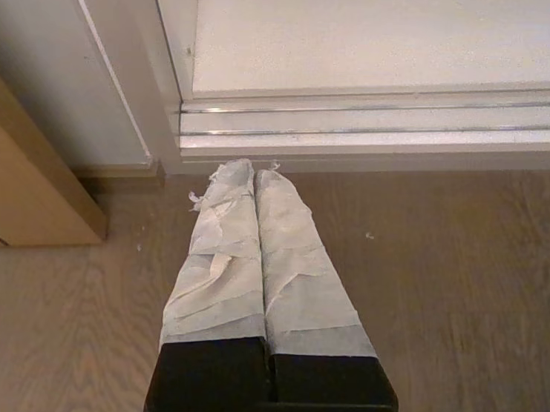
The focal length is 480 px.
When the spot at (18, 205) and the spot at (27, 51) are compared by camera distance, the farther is the spot at (18, 205).
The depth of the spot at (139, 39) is 47.9 cm.
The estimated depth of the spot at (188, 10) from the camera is 68.6 cm.
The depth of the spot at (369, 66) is 79.1 cm.
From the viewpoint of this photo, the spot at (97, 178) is 70.6 cm away.
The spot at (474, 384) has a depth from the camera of 64.9 cm.
